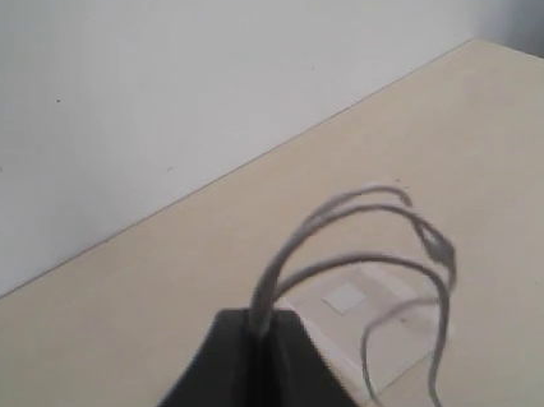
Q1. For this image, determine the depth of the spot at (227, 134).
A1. 0.691m

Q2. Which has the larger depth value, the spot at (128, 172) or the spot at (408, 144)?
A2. The spot at (408, 144)

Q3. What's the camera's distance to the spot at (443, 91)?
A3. 0.835m

